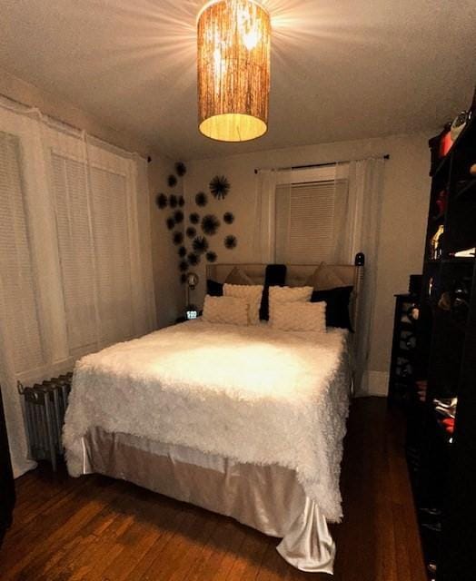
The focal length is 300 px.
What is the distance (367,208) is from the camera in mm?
3008

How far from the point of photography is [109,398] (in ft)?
5.75

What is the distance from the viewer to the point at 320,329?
254 centimetres

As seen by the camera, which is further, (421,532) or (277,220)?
(277,220)

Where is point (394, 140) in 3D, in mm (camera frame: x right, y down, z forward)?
(1526, -1464, 2904)

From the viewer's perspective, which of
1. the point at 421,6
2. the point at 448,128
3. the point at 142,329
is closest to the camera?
the point at 421,6

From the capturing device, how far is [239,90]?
1315mm

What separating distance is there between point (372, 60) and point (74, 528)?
314 centimetres

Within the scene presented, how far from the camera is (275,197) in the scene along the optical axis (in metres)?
3.37

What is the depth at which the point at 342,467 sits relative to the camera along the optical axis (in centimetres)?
208

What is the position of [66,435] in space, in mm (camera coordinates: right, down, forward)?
(-1056, 894, 1840)

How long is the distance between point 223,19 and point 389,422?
10.0ft

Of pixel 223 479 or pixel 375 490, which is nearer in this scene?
pixel 223 479

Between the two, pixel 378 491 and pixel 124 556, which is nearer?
pixel 124 556

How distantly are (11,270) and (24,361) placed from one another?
2.12 feet

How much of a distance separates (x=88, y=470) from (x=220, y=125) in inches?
90.3

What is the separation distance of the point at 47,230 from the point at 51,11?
1.27 meters

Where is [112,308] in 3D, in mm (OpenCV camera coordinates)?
(-1171, 165, 2775)

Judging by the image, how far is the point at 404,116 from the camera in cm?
251

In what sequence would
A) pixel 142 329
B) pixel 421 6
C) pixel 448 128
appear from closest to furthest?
pixel 421 6 < pixel 448 128 < pixel 142 329

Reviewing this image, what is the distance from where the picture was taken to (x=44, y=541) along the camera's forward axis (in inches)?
59.6

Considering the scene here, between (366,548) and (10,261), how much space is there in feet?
8.72

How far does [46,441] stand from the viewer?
200 centimetres
